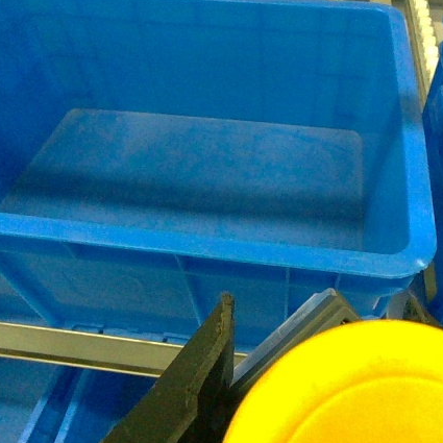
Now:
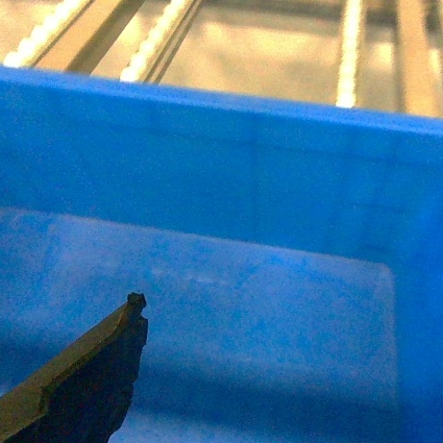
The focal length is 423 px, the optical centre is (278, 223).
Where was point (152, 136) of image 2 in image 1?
[196, 28]
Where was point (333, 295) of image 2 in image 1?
[318, 149]
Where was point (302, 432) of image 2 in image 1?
[300, 219]
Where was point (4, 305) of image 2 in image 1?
[93, 162]
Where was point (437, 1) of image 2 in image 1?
out of view
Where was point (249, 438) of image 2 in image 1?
[265, 223]
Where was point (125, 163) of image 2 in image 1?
[176, 54]
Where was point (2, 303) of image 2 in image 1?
[91, 161]
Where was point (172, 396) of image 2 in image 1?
[212, 204]
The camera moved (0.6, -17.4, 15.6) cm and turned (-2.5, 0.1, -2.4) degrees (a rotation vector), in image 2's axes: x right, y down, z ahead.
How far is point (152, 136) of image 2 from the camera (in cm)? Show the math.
Match in image 1: (196, 28)
Lens distortion: small
Without the rotation = (196, 28) rotated by (2.5, -0.1, 2.4) degrees = (202, 2)
Parallax in y = 2 − 136 = -134 px
Pixels from centre = 2 − 223 = -221 px
Depth = (focal length × move down − pixels from centre × move ahead) ÷ parallax = (423 × (-17.4) − (-221) × 15.6) ÷ (-134) = (-7360.2 − (-3447.6)) ÷ (-134) = -3912.6 ÷ (-134) = 29.2 cm
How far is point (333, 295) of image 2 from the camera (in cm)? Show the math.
Match in image 1: (318, 149)
Lens distortion: small
Without the rotation = (318, 149) rotated by (2.5, -0.1, 2.4) degrees = (321, 132)
Parallax in y = 132 − 295 = -163 px
Pixels from centre = 132 − 223 = -91 px
Depth = (focal length × move down − pixels from centre × move ahead) ÷ parallax = (423 × (-17.4) − (-91) × 15.6) ÷ (-163) = (-7360.2 − (-1419.6)) ÷ (-163) = -5940.6 ÷ (-163) = 36.4 cm
